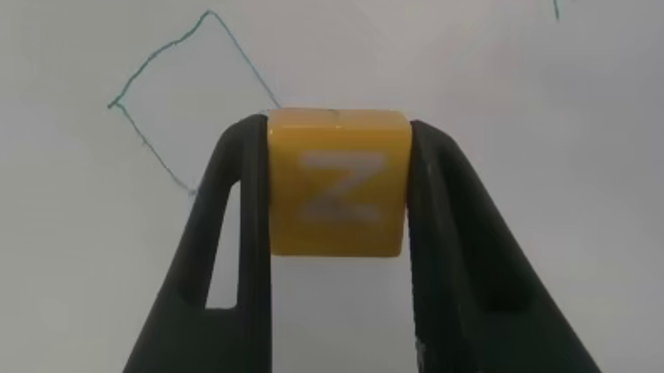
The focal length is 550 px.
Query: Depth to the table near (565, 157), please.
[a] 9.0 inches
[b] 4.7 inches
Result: [a] 9.0 inches
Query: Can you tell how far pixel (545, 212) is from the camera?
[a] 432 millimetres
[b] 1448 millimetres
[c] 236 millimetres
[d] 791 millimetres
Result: [c] 236 millimetres
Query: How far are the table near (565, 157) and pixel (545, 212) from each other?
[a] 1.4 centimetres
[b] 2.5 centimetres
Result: [b] 2.5 centimetres
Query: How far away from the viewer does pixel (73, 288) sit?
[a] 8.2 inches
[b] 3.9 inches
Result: [a] 8.2 inches
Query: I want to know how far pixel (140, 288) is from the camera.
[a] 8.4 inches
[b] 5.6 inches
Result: [a] 8.4 inches
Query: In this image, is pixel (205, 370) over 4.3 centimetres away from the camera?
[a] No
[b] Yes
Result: [b] Yes
